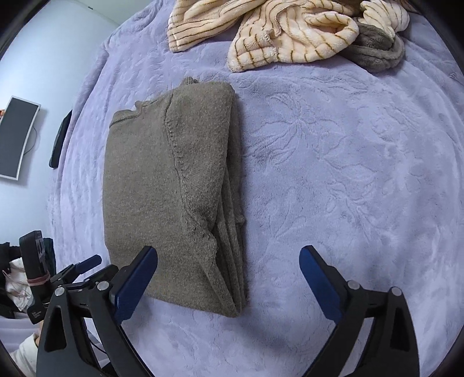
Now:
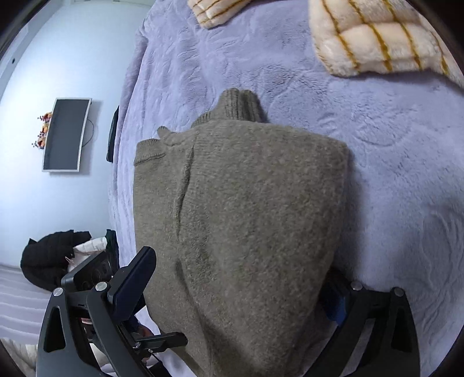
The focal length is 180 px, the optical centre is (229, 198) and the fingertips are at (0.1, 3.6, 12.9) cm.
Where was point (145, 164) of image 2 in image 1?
[124, 121]
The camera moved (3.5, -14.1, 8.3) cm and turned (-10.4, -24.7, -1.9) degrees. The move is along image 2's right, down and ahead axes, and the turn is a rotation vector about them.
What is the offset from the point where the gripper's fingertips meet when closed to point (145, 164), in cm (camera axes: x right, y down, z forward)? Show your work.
Match in image 1: (124, 121)
Lens distortion: too large to triangulate
Estimated depth ≈ 16.6 cm
Right of the camera ≈ -8.6 cm
Down from the camera ≈ -3.5 cm
From the fingertips = (right, down, depth) - fingertips = (-8.6, -3.5, 16.6) - (0.1, 3.6, 12.9) = (-8.7, -7.1, 3.7) cm
Between the fingers? no
